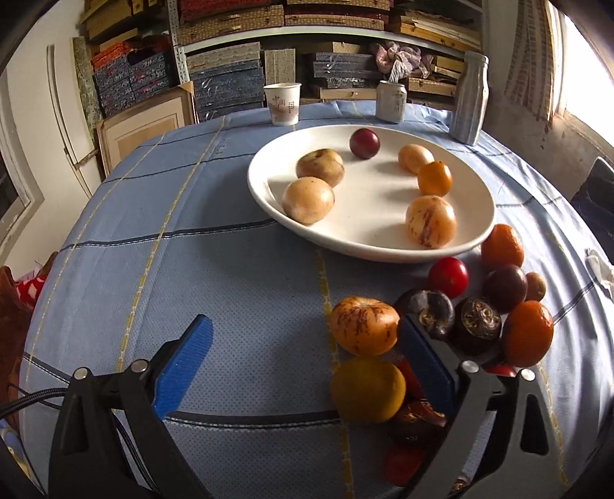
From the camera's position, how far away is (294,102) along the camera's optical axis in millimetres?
388

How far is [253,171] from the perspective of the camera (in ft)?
0.689

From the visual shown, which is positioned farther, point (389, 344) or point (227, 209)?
point (227, 209)

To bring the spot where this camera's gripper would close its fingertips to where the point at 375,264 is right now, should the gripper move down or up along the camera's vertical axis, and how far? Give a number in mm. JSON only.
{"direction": "up", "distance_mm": 26}

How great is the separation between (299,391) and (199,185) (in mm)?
261

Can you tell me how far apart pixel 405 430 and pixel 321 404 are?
0.052m

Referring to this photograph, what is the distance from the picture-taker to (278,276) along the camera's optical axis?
0.175m

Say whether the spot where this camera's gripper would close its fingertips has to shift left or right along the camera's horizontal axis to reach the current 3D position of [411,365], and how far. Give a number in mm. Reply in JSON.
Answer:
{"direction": "right", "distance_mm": 47}

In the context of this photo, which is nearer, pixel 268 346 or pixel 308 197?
pixel 268 346

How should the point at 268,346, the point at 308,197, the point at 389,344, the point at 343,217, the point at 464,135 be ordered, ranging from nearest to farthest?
the point at 389,344 < the point at 268,346 < the point at 308,197 < the point at 343,217 < the point at 464,135

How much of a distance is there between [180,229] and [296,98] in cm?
33.7

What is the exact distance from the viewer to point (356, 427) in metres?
0.101

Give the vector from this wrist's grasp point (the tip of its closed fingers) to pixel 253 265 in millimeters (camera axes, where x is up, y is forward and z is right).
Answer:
(25, 53, -39)

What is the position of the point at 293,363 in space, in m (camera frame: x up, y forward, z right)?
(-0.066, 0.131, -0.006)

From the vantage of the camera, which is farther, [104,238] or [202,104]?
[202,104]

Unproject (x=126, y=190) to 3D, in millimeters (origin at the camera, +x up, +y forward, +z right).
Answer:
(99, 287, -280)

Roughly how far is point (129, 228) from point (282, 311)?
21.6 cm

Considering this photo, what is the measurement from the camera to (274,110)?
39.5 centimetres

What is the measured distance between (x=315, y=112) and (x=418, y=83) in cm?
97.8

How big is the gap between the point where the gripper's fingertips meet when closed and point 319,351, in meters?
0.028

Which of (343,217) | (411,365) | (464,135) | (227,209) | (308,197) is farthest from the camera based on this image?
(464,135)

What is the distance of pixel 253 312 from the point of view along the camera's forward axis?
6.11 inches

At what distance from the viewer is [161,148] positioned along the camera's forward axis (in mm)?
402

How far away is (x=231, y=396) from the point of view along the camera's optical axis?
11.6 centimetres

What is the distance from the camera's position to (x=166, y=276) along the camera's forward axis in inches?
7.02

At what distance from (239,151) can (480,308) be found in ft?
1.193

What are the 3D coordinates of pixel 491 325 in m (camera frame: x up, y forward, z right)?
(-0.046, 0.110, 0.120)
